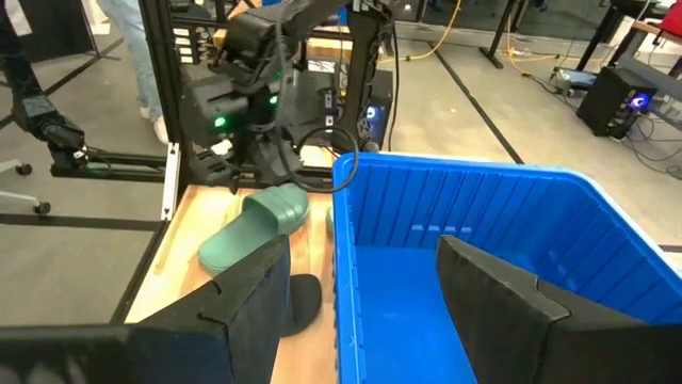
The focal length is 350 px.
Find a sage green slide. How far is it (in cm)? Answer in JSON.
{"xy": [273, 214], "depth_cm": 64.0}
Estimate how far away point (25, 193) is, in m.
1.79
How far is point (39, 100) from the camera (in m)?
0.65
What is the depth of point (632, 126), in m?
3.16
